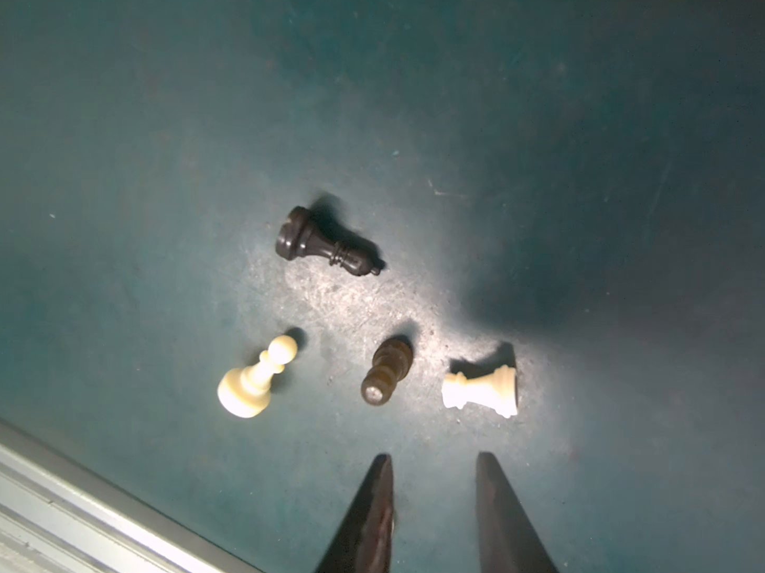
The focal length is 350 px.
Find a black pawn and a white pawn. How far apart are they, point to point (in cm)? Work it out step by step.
Black pawn: pixel (394, 355), depth ≈ 14.2 cm
White pawn: pixel (244, 388), depth ≈ 14.8 cm
Offset in the image plane ≈ 6.5 cm
Depth offset = 14.8 − 14.2 = 0.6 cm
Straight-line distance = √(offset in the image plane² + depth offset²) = √(6.5² + 0.6²) = 6.5 cm
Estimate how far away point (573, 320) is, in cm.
13.6
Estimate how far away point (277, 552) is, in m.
0.187
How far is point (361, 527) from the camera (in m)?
0.069
